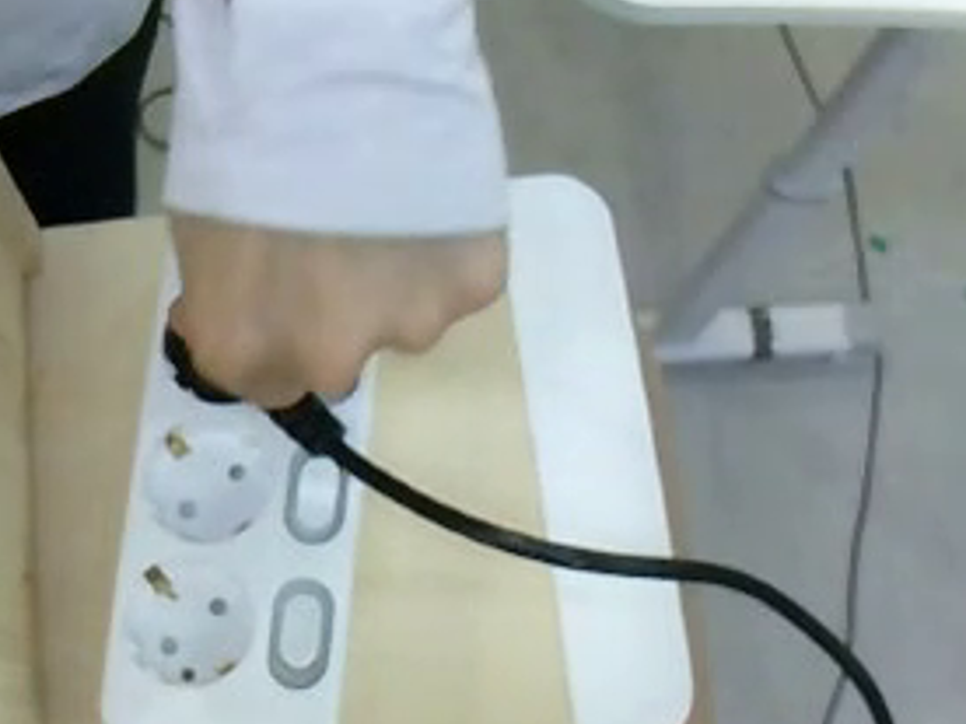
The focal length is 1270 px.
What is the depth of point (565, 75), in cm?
151.3
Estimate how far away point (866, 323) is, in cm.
140.6
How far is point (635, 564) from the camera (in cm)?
39.6
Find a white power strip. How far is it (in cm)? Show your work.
Pixel: (239, 533)
Edge pixels: (128, 506), (357, 533)
Apparent size = √((357 − 128)² + (533 − 506)²) = 231 px
Real size ≈ 7.0 cm
Distance = focal length × real size ÷ apparent size = 1270 × 7.0 ÷ 231 = 38.5 cm
